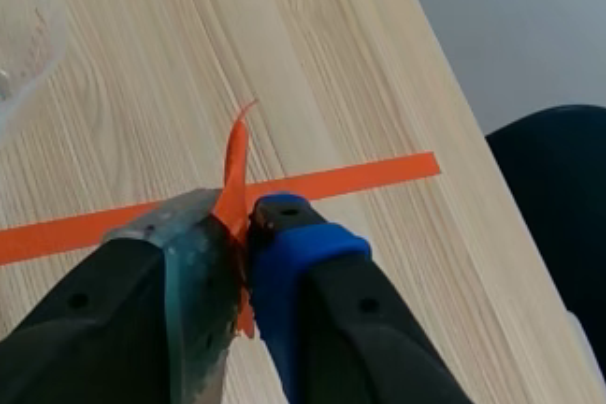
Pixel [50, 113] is 0.0cm above the work surface.
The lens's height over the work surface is 41.0cm.
